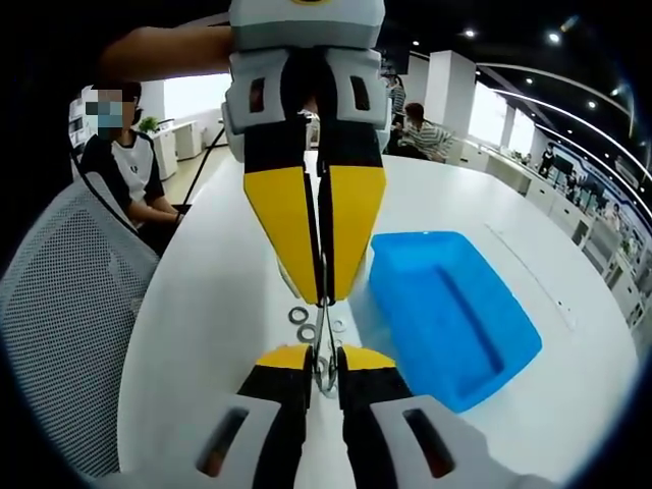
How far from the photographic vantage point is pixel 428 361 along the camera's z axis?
0.115m

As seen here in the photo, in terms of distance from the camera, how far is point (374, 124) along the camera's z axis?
77mm

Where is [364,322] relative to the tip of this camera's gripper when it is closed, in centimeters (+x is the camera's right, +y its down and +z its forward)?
(2.9, 0.5, 6.0)

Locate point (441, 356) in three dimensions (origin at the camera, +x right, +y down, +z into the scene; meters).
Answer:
(0.101, 0.095, 0.153)

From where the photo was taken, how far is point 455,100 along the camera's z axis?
277.9 centimetres

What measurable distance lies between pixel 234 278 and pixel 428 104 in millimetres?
4617

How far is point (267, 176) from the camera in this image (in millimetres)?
67

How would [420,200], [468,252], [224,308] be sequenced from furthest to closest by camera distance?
1. [420,200]
2. [468,252]
3. [224,308]

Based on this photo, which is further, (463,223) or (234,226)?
(463,223)

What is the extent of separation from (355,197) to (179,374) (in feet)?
0.605

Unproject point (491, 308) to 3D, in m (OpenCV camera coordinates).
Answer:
(0.166, 0.060, 0.165)

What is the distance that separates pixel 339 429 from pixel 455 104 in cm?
462.8

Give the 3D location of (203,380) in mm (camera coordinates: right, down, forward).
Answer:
(-97, 103, 124)

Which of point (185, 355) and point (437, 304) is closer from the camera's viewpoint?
point (185, 355)

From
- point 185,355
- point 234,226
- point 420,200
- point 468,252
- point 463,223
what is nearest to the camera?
point 185,355

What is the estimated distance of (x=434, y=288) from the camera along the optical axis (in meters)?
0.219

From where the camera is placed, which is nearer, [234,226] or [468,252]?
[468,252]

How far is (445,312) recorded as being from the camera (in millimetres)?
193

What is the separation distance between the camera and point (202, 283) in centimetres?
20.2

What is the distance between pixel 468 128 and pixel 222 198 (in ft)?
15.740

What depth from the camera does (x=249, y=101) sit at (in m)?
0.071

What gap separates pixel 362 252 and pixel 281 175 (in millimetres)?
37

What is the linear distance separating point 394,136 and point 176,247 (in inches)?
91.09

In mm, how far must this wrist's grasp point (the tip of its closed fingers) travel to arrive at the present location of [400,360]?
71

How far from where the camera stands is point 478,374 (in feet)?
0.440

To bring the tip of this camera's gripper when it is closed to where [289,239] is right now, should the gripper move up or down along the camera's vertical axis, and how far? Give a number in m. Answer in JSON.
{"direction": "up", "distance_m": 0.065}

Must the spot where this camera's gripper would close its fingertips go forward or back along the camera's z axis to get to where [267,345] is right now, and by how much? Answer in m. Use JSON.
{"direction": "forward", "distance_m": 0.034}
